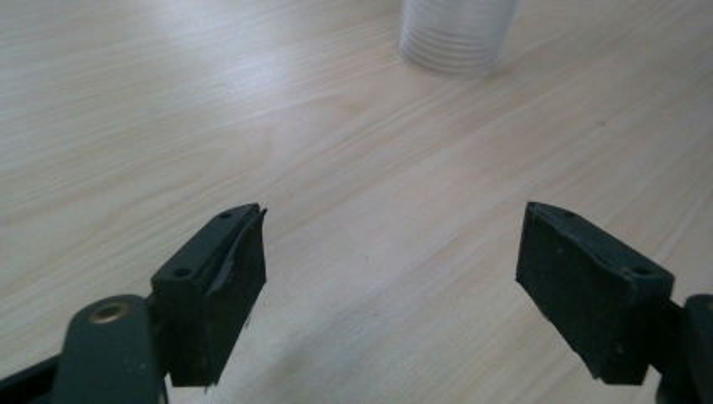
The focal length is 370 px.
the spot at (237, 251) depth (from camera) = 82 millimeters.
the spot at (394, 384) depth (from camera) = 129 millimeters.
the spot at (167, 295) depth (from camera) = 66 millimeters.
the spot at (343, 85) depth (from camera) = 228 millimeters.
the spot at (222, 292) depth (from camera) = 73 millimeters.
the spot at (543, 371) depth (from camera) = 135 millimeters.
